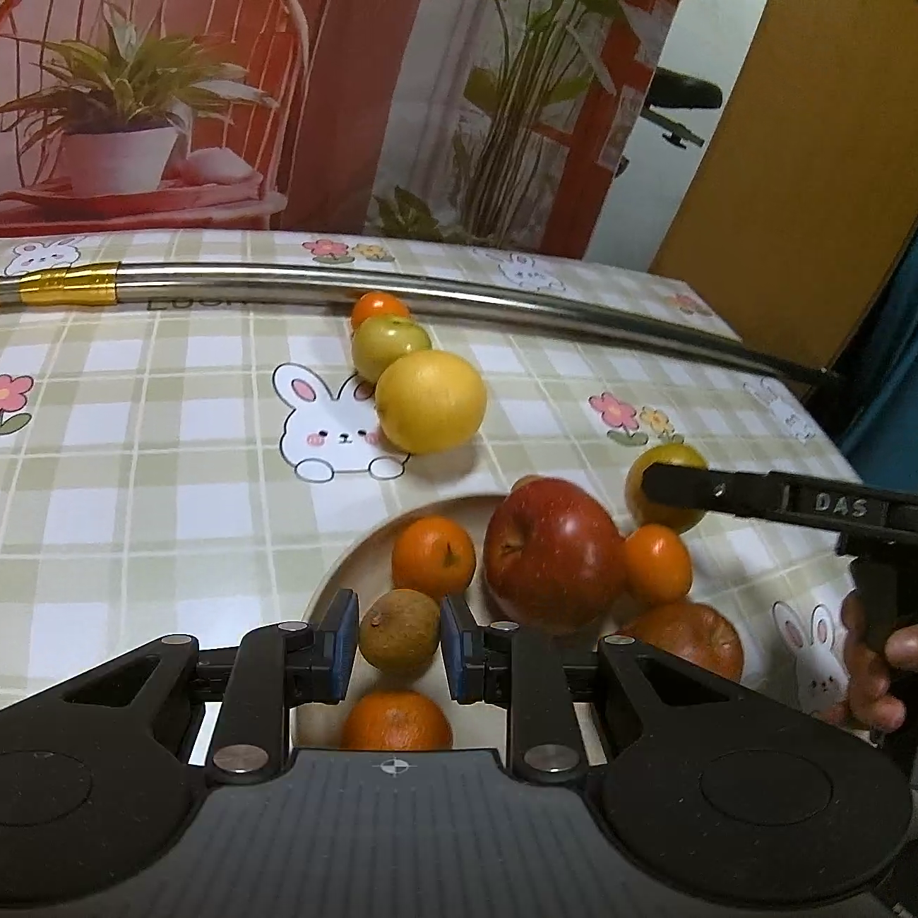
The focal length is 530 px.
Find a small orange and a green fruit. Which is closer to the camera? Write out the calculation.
Small orange: pixel (380, 308), depth: about 32.9 cm
Green fruit: pixel (389, 347), depth: about 29.1 cm
Comparison: 29.1 < 32.9
Answer: green fruit
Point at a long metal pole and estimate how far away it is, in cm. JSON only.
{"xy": [477, 292], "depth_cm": 38.5}
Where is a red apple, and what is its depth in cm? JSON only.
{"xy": [549, 550], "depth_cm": 19.1}
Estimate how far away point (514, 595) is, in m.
0.199
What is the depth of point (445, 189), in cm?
66.5
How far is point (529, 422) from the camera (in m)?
0.333
